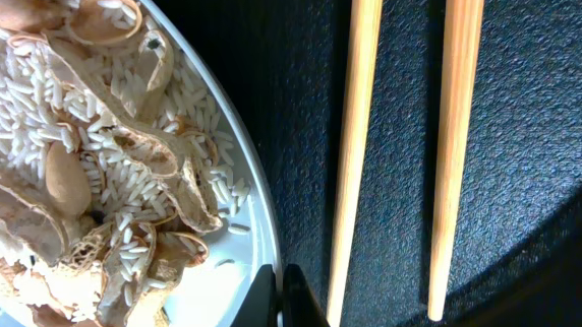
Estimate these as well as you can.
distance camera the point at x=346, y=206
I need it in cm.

about 10.1 centimeters

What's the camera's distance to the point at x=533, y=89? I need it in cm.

about 8.4 centimeters

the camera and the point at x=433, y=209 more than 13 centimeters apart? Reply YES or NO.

NO

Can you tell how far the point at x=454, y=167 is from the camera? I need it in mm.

about 91 millimeters

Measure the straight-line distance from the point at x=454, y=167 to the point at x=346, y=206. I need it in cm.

about 3.2 centimeters

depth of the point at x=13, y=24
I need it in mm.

about 87 millimeters

